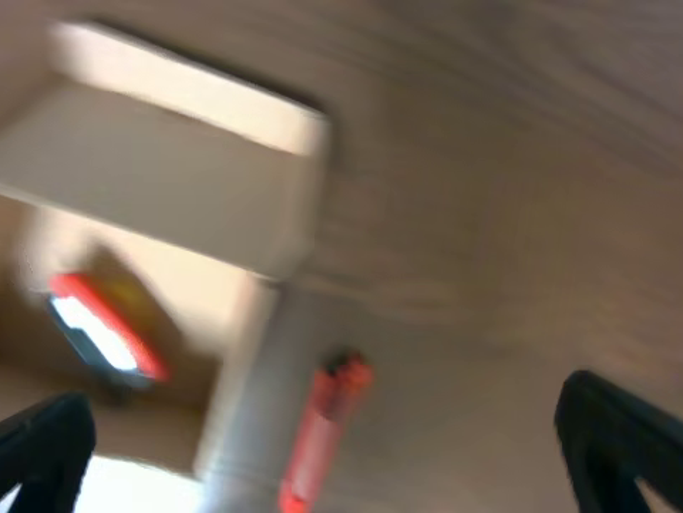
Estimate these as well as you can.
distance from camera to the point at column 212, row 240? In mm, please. 286 mm
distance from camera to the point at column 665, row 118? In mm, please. 465 mm
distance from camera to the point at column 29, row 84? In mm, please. 338 mm
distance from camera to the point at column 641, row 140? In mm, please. 461 mm
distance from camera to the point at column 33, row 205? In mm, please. 344 mm
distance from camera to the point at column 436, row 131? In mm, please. 414 mm
